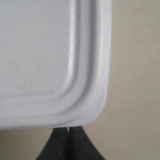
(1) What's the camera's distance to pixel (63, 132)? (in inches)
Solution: Its depth is about 4.2 in.
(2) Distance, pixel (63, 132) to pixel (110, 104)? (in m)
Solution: Roughly 0.071 m.
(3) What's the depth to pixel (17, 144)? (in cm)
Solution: I'd say 18.6 cm.
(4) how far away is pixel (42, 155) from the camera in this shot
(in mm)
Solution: That's 88 mm.
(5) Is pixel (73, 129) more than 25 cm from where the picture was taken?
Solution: Nope
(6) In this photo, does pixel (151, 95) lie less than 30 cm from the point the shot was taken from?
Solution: Yep
